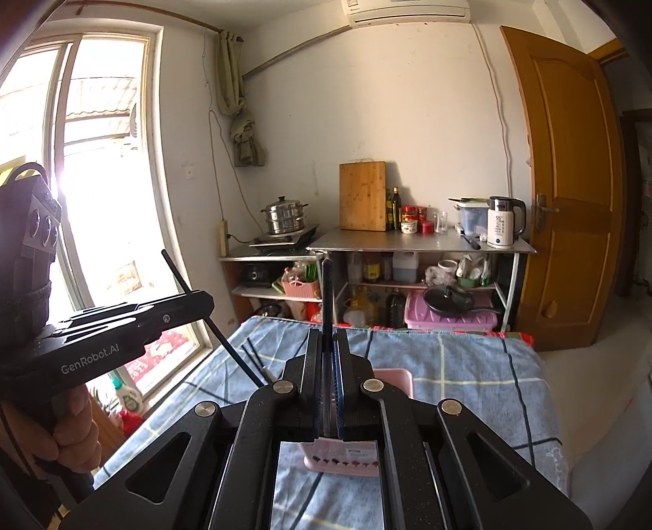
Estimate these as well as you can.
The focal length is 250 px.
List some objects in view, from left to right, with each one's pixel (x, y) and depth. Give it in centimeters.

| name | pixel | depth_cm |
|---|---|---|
| pink plastic basket | [299, 289] | 144.1 |
| pink storage box | [328, 455] | 26.7 |
| clear plastic container | [354, 259] | 160.1 |
| wooden cutting board | [362, 185] | 149.8 |
| dark glass bottle | [396, 202] | 146.3 |
| clear plastic container | [405, 264] | 149.7 |
| red lidded jar | [409, 213] | 143.8 |
| pink storage box | [417, 315] | 131.1 |
| red lidded jar | [426, 226] | 138.1 |
| black frying pan | [446, 301] | 123.3 |
| clear plastic container | [473, 215] | 116.6 |
| white electric kettle | [501, 233] | 94.2 |

